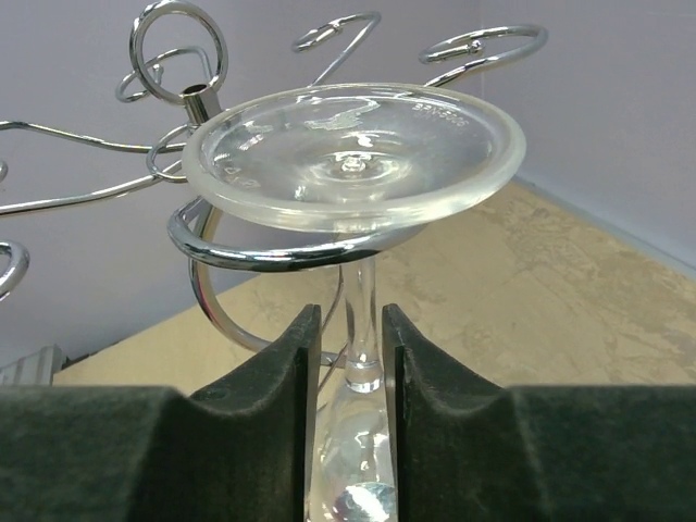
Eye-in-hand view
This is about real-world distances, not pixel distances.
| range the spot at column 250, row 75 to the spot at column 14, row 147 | 27.1 centimeters |
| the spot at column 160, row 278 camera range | 60.9 centimeters |
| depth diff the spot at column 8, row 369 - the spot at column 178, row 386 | 7.9 centimeters |
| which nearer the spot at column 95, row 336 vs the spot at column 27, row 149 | the spot at column 27, row 149 |
